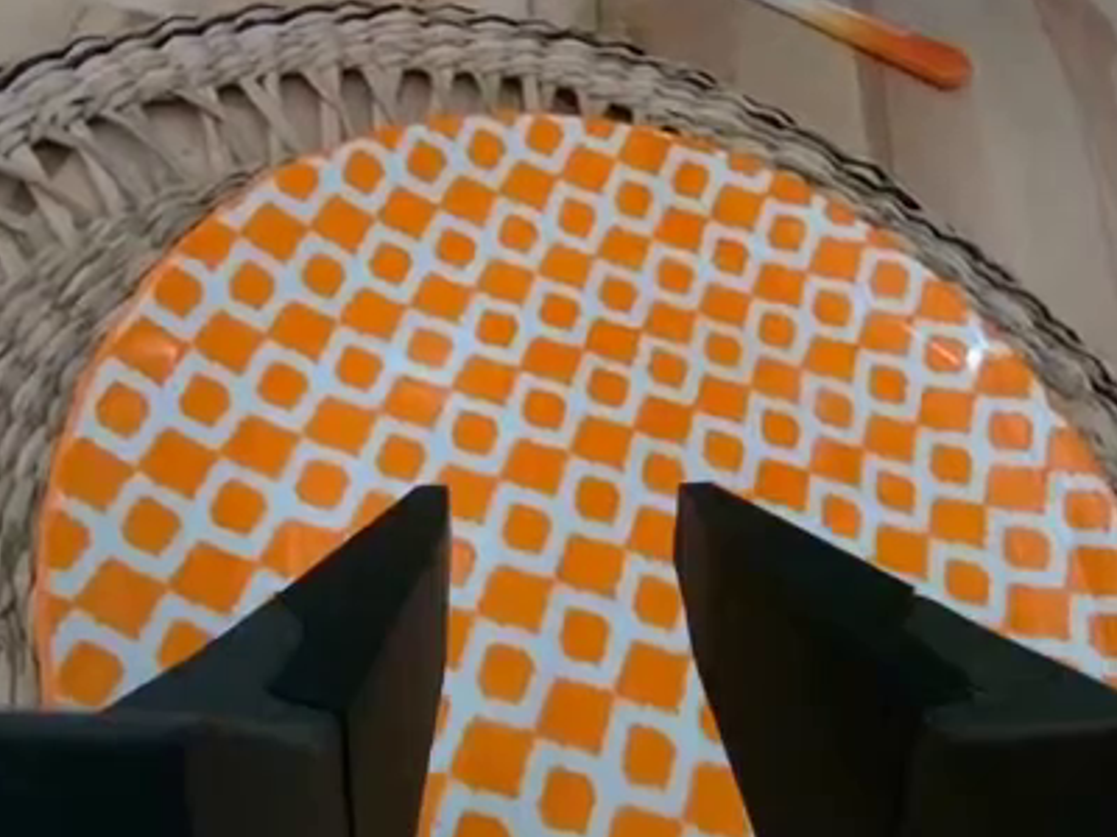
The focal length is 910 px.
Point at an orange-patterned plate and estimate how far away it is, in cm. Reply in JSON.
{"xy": [551, 313], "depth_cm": 21.3}
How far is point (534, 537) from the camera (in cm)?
18.0
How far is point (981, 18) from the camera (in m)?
0.361
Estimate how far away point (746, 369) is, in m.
0.215
